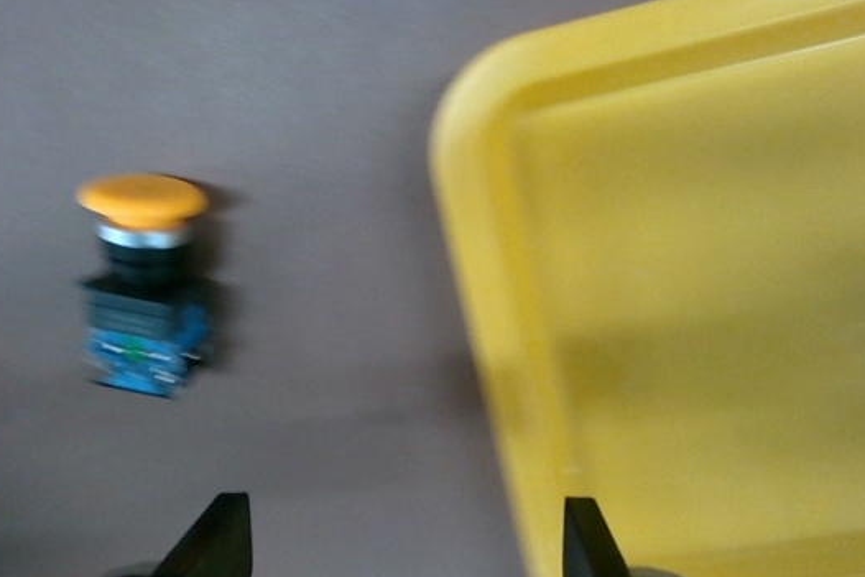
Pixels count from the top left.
**Question:** To get to the yellow button, must the yellow tray located at (707, 189) move right or left in the picture?
1: right 2: left
**Answer:** 2

**Question:** If the gripper moves 2 centimetres forward, will its fingertips undershoot the yellow button?
1: Yes 2: No
**Answer:** 1

